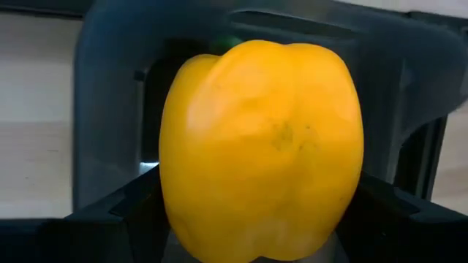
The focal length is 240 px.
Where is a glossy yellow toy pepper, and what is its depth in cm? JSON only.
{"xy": [260, 139], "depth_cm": 6.9}
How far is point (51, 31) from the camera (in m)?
0.120
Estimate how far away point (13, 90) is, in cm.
12.1
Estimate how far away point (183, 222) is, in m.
0.076
